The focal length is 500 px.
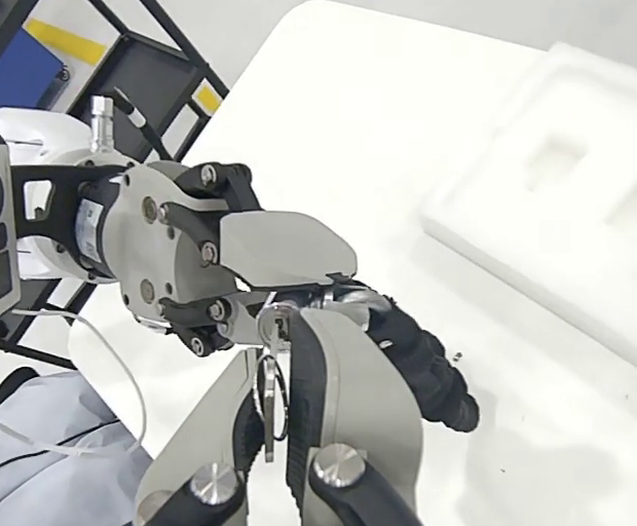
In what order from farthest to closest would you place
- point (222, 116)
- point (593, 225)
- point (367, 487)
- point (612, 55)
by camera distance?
point (612, 55), point (222, 116), point (593, 225), point (367, 487)

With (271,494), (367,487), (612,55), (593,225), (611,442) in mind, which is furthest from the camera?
(612,55)

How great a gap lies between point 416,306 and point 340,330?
0.38 metres

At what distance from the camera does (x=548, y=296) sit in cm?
41.4

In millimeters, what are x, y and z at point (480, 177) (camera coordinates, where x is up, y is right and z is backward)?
(78, 147, -480)

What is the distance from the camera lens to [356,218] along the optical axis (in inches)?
22.02

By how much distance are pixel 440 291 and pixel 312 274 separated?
326mm

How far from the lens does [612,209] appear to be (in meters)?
0.42

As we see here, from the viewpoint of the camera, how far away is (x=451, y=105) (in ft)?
1.86

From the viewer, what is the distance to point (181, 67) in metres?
1.22

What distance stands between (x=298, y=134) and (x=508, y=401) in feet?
1.33

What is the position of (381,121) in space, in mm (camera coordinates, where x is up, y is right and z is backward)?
(160, 68, -599)

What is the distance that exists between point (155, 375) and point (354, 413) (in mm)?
538

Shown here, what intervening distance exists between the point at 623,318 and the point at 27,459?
820mm

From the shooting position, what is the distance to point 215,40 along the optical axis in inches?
79.08

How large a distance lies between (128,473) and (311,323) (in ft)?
2.25

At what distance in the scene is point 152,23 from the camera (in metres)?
2.23

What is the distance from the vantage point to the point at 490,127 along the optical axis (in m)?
0.49

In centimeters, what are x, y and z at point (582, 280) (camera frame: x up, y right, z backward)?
(-1.4, 21.1, -40.5)

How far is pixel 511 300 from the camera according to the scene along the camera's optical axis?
453 mm

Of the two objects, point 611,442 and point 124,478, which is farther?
point 124,478

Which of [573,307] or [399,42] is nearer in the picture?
[573,307]

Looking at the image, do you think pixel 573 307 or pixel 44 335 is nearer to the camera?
pixel 573 307
